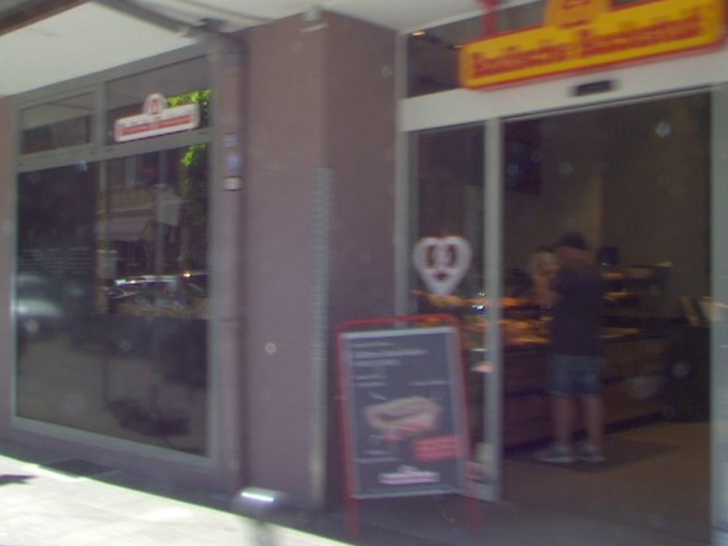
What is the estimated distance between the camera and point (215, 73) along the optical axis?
6150mm

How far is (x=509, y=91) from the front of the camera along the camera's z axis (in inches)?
214

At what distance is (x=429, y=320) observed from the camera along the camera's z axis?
6.80 m

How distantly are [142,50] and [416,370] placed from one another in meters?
3.05

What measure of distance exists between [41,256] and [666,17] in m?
5.46

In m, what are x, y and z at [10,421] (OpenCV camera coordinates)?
(-3.15, 1.28, 8.10)

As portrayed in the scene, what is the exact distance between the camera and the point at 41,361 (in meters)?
7.78

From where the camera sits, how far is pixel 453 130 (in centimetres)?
571

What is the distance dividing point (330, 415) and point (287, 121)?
5.80 ft

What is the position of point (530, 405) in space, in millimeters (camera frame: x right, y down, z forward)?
(1207, 929, 6848)

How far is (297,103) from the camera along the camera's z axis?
227 inches

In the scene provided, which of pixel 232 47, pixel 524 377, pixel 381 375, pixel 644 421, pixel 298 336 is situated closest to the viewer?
pixel 381 375

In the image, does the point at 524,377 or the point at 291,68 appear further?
the point at 524,377

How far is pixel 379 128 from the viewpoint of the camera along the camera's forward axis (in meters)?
6.17

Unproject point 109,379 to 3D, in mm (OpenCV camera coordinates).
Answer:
(-1951, 785, 7001)

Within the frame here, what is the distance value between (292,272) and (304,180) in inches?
22.3

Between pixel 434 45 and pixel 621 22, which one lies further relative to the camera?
pixel 434 45

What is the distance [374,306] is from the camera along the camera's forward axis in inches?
247

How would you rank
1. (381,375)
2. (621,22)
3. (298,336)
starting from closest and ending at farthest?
(621,22), (381,375), (298,336)

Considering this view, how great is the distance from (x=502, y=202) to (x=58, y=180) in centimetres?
671

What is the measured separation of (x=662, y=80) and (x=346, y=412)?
2.41 meters

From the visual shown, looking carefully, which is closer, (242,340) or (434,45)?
(434,45)

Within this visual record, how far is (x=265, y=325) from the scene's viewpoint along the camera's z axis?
584 centimetres
